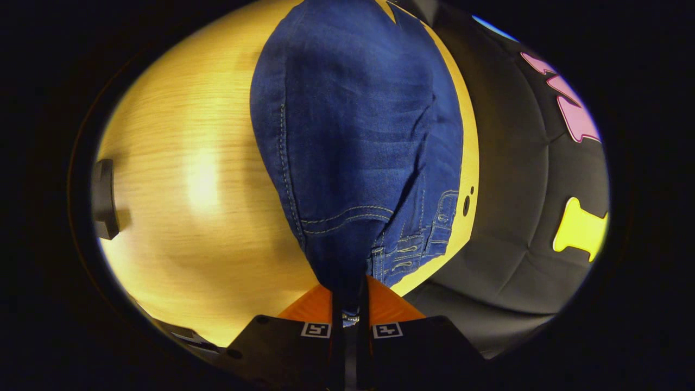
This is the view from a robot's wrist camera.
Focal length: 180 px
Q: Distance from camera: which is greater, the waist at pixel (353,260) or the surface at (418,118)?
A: The surface at (418,118), I'd say.
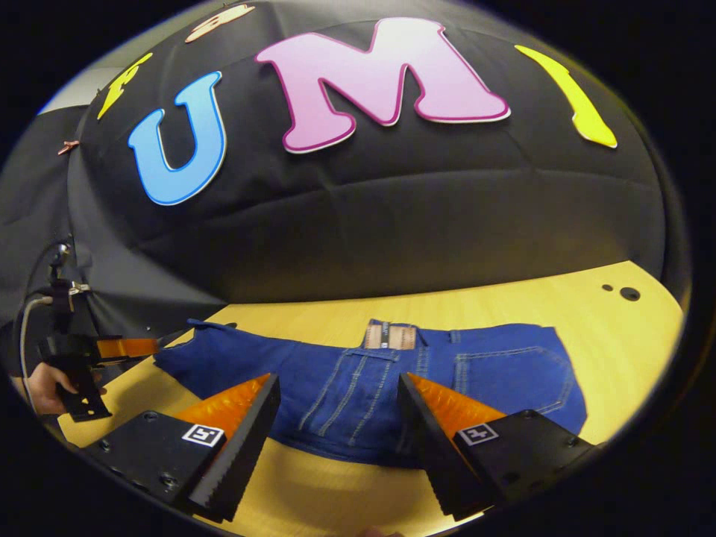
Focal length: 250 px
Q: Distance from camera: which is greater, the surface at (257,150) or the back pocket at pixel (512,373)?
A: The surface at (257,150), I'd say.
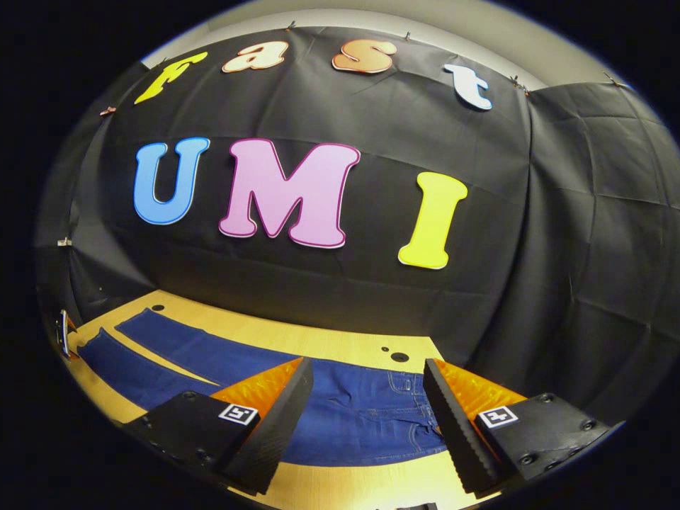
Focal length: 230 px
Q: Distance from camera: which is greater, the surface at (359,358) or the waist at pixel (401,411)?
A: The surface at (359,358), I'd say.
